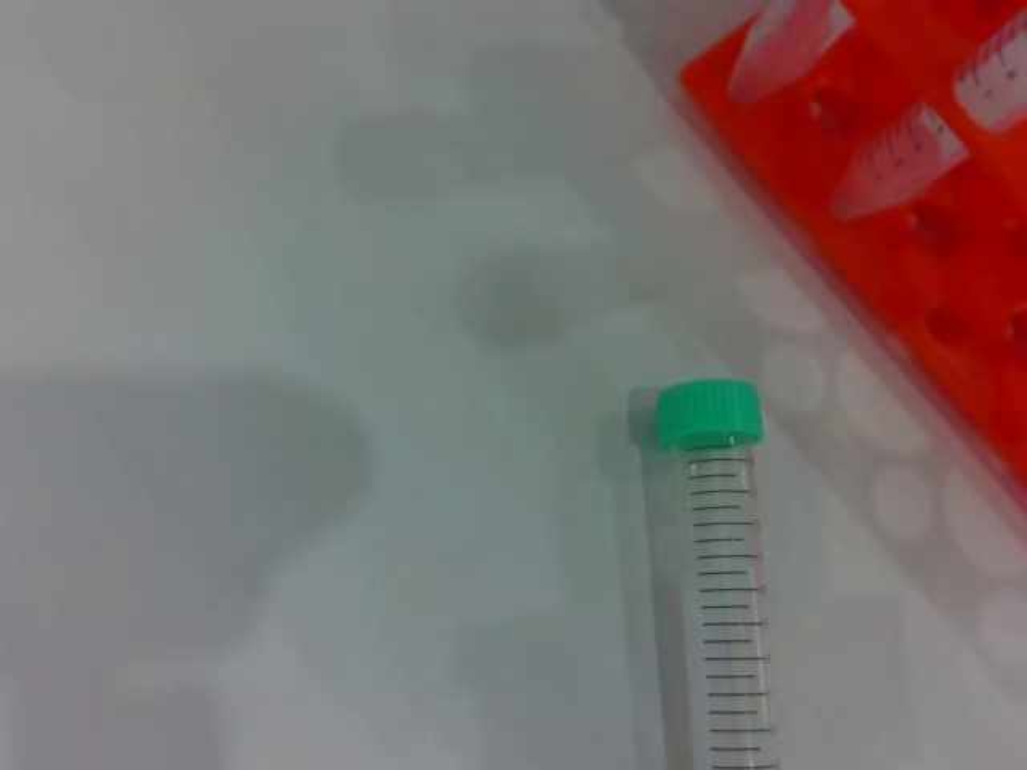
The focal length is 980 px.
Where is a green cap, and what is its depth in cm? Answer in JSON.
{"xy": [703, 413], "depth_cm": 18.4}
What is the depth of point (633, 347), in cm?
20.5
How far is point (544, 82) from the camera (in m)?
0.217
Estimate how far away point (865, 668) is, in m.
0.201
